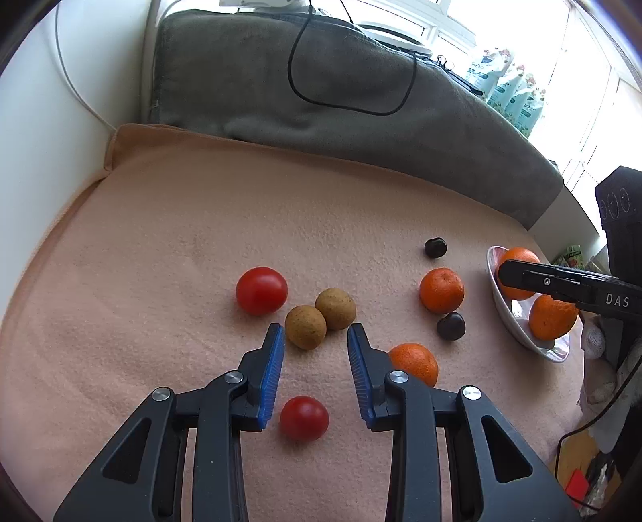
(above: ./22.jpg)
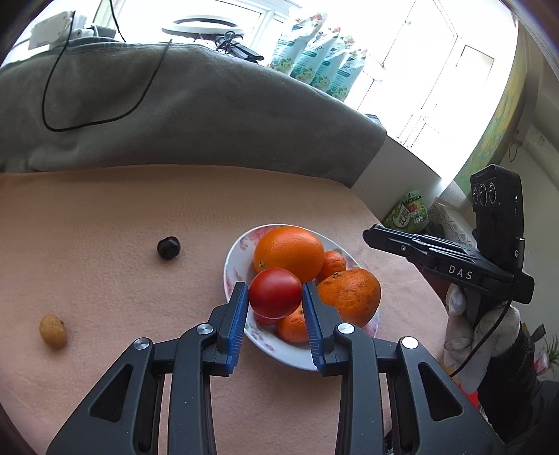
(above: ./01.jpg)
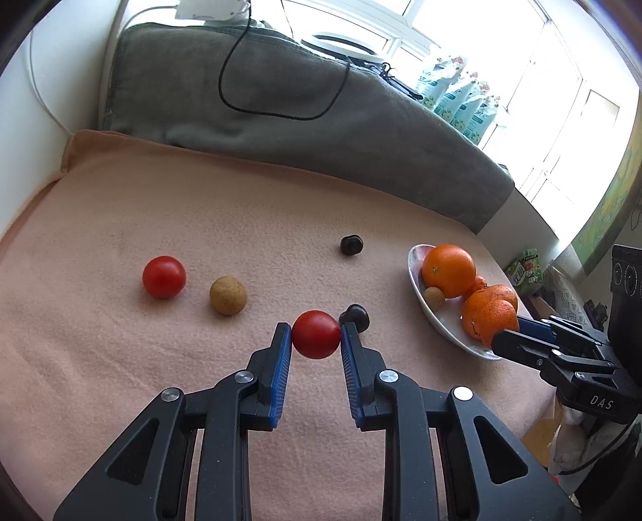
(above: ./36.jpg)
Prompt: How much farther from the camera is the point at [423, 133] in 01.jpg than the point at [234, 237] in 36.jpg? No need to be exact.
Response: 130 cm

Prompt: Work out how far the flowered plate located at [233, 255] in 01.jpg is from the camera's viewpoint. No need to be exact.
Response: 21 cm

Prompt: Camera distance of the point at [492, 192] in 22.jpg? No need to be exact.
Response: 38 cm

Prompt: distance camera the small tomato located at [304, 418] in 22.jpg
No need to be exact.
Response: 10 cm

